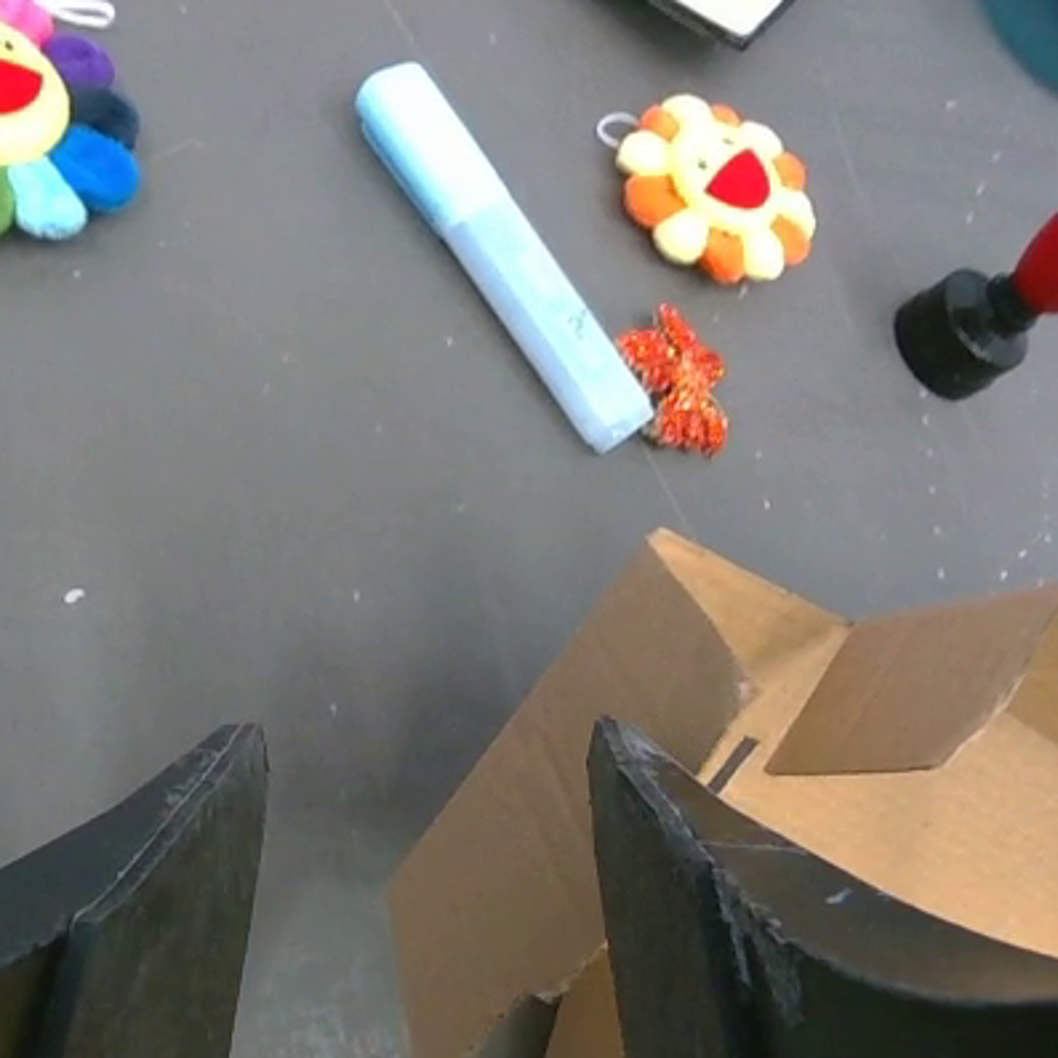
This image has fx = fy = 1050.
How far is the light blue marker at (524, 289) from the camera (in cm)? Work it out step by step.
Physical size: about 11.6 cm
Endpoints: (376, 75), (625, 435)
Apparent size = sqrt((625 - 376)^2 + (435 - 75)^2) = 438 px
Depth = focal length * physical size / apparent size = 1050 * 11.6 / 438 = 27.8 cm
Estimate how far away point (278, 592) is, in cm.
23.4
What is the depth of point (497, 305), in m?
0.279
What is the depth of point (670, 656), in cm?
15.7
